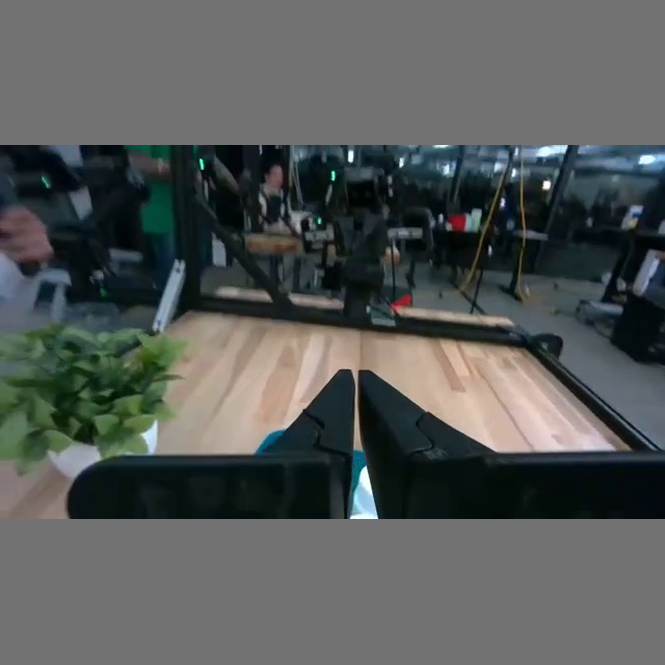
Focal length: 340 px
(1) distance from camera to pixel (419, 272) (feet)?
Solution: Pixel (419, 272) has a depth from the camera of 16 ft.
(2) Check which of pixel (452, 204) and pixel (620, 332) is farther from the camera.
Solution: Comparing how far pixel (452, 204) and pixel (620, 332) are from the camera, the farther is pixel (452, 204).
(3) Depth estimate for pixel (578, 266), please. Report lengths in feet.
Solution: The picture puts pixel (578, 266) at a depth of 15 ft.
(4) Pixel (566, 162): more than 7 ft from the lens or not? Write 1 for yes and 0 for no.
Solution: 1
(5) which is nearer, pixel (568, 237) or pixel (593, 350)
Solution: Of pixel (568, 237) and pixel (593, 350), nearest the camera position is pixel (593, 350).
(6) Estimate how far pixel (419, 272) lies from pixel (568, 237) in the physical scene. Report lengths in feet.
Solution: The distance separating pixel (568, 237) and pixel (419, 272) is roughly 6 ft.
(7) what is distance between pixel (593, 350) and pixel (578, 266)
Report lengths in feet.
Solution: Taking depth into account, pixel (593, 350) and pixel (578, 266) are 7 ft apart.
